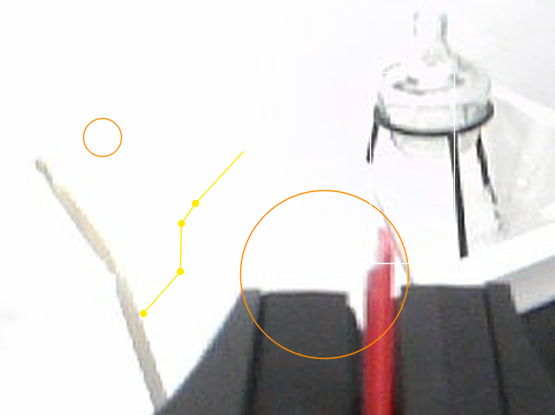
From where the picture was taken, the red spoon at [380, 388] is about 0.102 m away.
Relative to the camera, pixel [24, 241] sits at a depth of 0.684 m.
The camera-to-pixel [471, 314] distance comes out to 0.115 m.
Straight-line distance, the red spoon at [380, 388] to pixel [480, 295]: 0.021 m.
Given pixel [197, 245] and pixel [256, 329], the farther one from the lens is pixel [197, 245].
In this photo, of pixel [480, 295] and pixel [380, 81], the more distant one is pixel [380, 81].
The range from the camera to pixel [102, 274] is 0.574 m.
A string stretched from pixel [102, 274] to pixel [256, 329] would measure 0.469 m.
